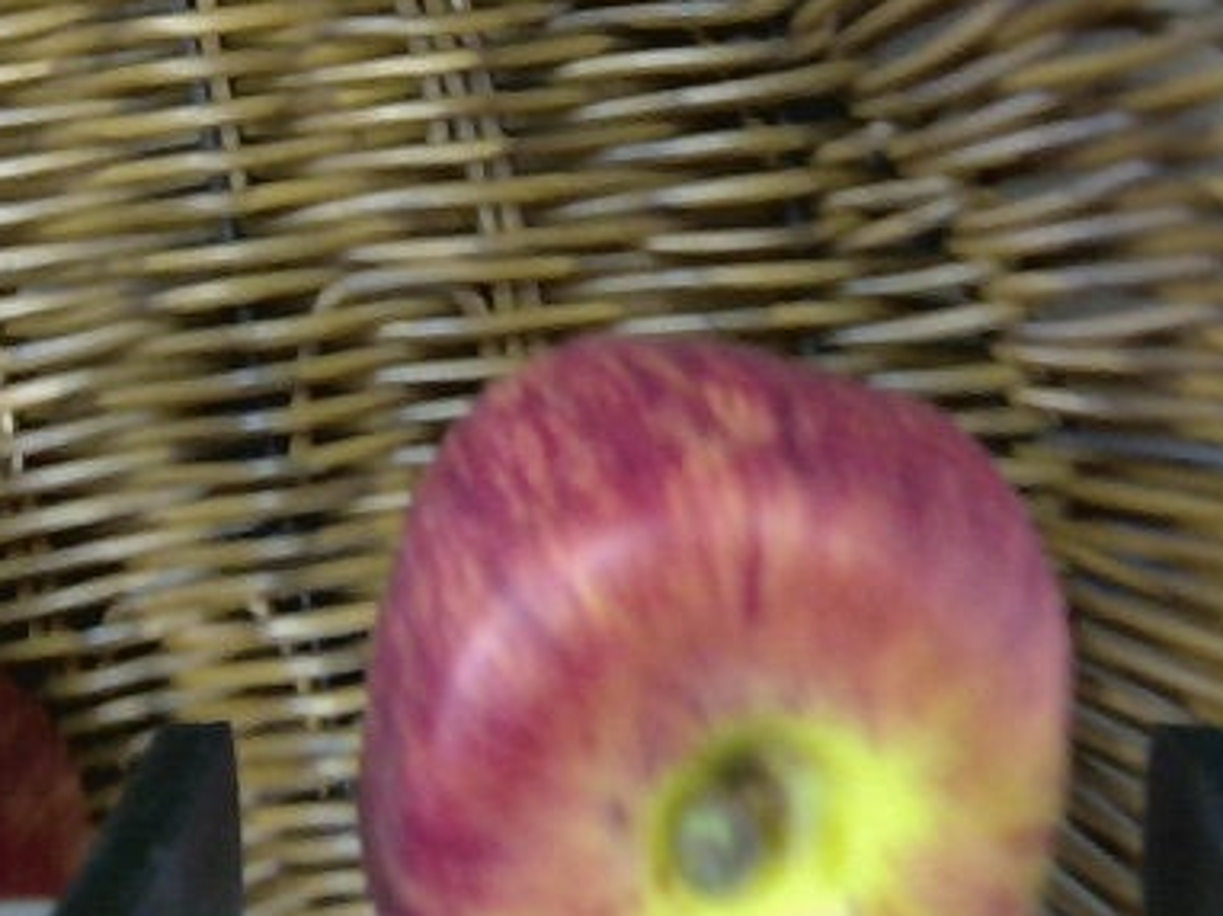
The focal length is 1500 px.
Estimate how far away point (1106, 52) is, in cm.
17.1
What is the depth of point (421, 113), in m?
0.188
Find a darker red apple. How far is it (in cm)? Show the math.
Location: (715, 776)
Endpoints: (369, 691), (1070, 691)
Size in the image = 1070 - 369 = 701 px
Real size: about 7.2 cm
Depth = focal length * real size / size in the image = 1500 * 7.2 / 701 = 15.4 cm
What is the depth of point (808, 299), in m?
0.193
